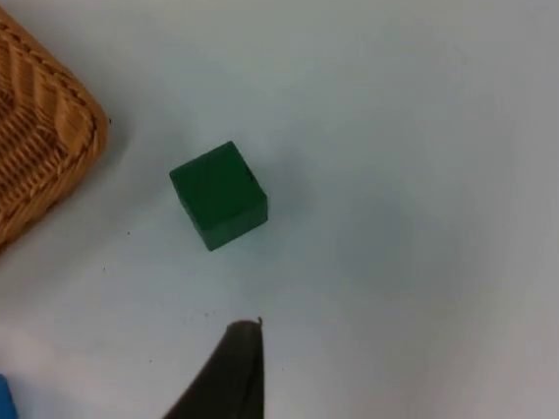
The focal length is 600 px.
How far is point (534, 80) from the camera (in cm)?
48.4
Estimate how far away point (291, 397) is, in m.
0.393
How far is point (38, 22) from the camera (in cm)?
49.5
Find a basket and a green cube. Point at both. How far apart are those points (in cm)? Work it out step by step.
Basket: pixel (41, 126), depth ≈ 44.6 cm
Green cube: pixel (223, 198), depth ≈ 39.0 cm
Offset across the image ≈ 15.0 cm
Depth offset = 44.6 − 39.0 = 5.6 cm
Distance = √(offset across the image² + depth offset²) = √(15.0² + 5.6²) = 16.0 cm
